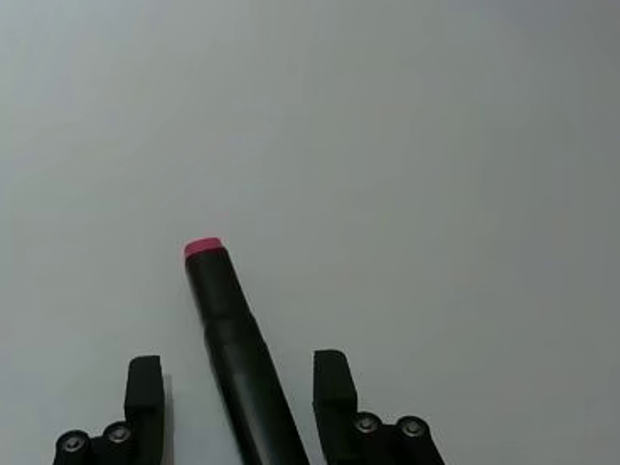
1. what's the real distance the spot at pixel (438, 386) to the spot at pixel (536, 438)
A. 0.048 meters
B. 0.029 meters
B. 0.029 meters
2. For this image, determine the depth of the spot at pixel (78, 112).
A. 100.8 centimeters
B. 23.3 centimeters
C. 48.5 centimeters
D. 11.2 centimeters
B. 23.3 centimeters
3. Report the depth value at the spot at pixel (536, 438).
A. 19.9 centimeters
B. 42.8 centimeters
A. 19.9 centimeters
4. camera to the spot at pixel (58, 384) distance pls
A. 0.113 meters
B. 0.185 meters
B. 0.185 meters
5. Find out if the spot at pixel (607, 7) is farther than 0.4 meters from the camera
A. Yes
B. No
B. No
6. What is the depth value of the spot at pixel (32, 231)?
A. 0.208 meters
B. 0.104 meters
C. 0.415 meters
A. 0.208 meters
